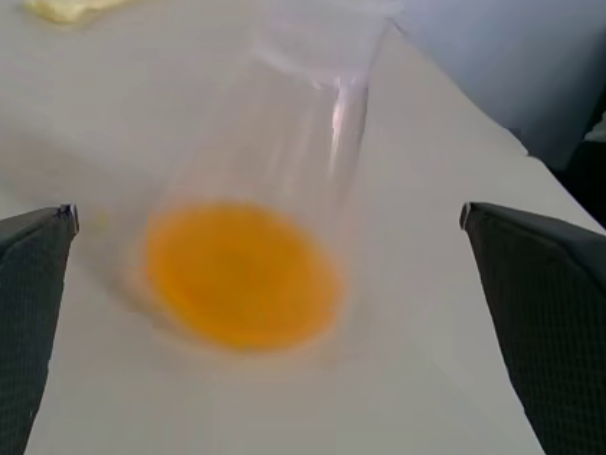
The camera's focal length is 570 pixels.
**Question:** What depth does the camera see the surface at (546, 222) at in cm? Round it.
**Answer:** That's 9 cm.

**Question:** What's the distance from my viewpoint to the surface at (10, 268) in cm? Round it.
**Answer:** I'd estimate 7 cm.

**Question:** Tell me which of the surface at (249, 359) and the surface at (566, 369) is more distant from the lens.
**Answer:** The surface at (249, 359) lies farther out.

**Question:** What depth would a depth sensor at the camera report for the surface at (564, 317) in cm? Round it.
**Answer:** It's roughly 8 cm from the lens.

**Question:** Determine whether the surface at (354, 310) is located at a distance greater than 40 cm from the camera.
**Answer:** No.

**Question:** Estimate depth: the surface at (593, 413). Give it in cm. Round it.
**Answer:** Estimated at 7 cm.

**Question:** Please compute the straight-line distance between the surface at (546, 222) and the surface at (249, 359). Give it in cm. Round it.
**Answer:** Close to 17 cm.

